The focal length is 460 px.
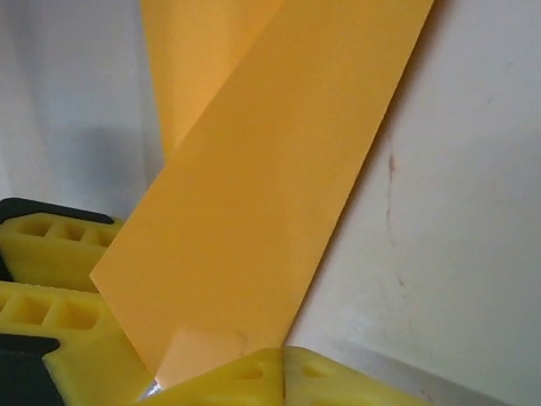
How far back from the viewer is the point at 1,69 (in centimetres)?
26.6

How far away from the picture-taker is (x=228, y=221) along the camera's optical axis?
0.109 m

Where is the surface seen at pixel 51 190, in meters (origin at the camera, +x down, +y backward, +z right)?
(-0.007, -0.263, -0.125)

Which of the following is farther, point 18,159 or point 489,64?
point 18,159

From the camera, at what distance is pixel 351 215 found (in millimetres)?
93

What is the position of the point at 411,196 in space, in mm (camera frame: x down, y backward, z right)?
(-1, -81, 25)

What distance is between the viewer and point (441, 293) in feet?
0.269

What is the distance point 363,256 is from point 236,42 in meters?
0.055

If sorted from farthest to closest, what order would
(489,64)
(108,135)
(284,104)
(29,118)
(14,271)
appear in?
(29,118), (108,135), (14,271), (284,104), (489,64)

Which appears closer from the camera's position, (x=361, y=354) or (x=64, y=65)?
(x=361, y=354)

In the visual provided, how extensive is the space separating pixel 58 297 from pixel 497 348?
4.34 inches

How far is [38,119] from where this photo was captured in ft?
0.788

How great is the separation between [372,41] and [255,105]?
30 mm

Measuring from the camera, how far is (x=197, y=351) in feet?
0.418

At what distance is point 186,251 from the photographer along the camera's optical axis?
116 mm

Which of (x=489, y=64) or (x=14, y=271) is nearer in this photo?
(x=489, y=64)

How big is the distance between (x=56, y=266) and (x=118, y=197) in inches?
1.73

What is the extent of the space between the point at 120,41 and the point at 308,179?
0.089 meters

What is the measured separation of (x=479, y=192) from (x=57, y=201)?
0.245m

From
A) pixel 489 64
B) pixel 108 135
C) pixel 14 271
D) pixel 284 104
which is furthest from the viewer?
pixel 108 135

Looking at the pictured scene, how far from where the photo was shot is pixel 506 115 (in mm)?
65

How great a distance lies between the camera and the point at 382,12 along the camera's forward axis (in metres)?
0.072

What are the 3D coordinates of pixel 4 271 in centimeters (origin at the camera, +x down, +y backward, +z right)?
(2.3, -15.0, -8.8)
